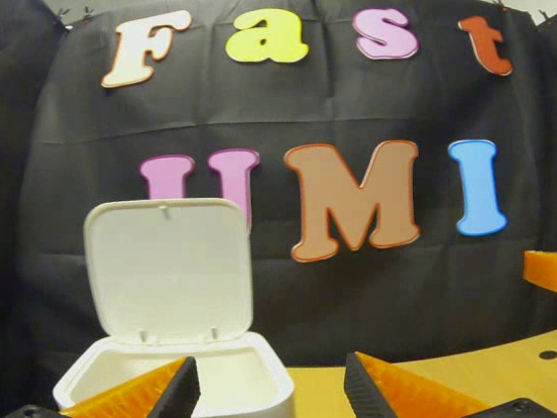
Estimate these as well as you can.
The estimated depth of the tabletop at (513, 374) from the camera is 460 mm.
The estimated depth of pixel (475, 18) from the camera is 686 mm.
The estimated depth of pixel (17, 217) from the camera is 697 mm.
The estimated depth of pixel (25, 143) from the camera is 720 mm.
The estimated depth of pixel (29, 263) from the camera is 722 mm.
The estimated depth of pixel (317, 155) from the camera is 703 mm.
